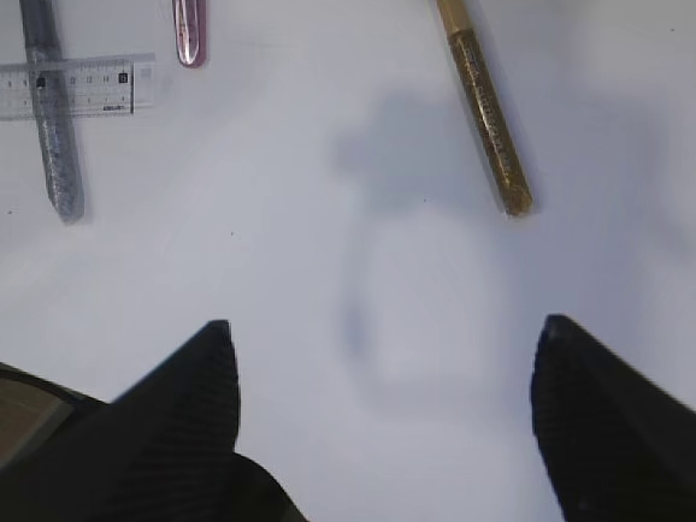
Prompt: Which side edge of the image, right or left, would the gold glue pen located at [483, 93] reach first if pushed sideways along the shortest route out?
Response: right

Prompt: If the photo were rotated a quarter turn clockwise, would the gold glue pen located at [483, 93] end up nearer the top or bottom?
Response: bottom

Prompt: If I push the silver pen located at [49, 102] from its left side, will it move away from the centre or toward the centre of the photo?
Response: toward the centre

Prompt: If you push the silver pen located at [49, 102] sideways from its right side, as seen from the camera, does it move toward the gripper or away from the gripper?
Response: away from the gripper

